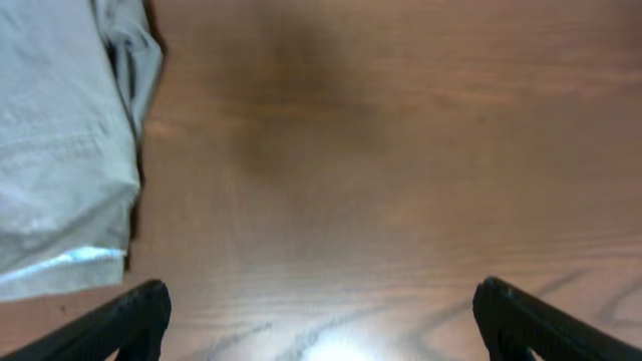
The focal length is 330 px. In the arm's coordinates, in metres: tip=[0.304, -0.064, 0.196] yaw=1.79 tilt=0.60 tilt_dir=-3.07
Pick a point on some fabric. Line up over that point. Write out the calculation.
Fabric: pixel (81, 55)
Spot straight below the gripper: (300, 248)
Gap right in the picture ≈ -0.181 m
Gap up in the picture ≈ 0.155 m
Picture right, in the arm's axes = (cos(yaw), sin(yaw)) = (cos(1.79), sin(1.79)) = (-0.217, 0.976)
Picture up, in the arm's axes = (-sin(yaw), cos(yaw)) = (-0.976, -0.217)
Move = gap right × picture right + gap up × picture up = -0.181 × (-0.217, 0.976) + 0.155 × (-0.976, -0.217) = (-0.112, -0.210) m
Goal = tip + move = (0.304, -0.064) + (-0.112, -0.210) = (0.192, -0.274) m
Distance to move = √((-0.112)² + (-0.210)²) = 0.238 m
Lined up before the move (within 0.02 m)? 0.238 ≥ 0.02, so no
